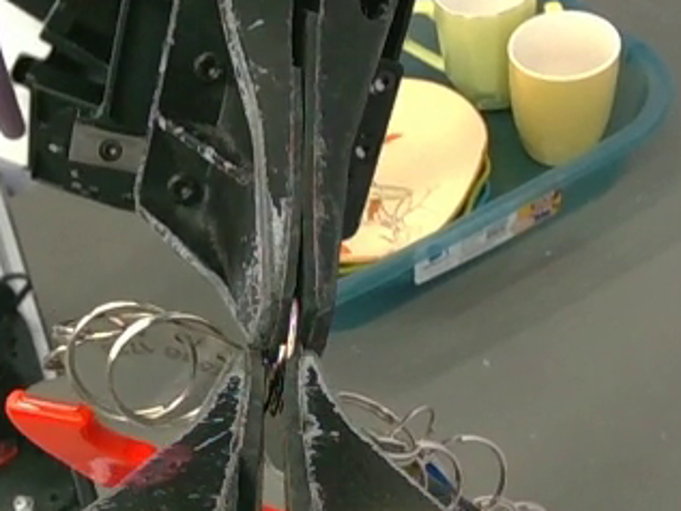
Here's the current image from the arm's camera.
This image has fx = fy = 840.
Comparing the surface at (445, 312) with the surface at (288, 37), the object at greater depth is the surface at (445, 312).
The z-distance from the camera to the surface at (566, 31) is 0.644m.
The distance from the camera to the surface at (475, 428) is 0.569m.
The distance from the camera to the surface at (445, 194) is 0.635m.
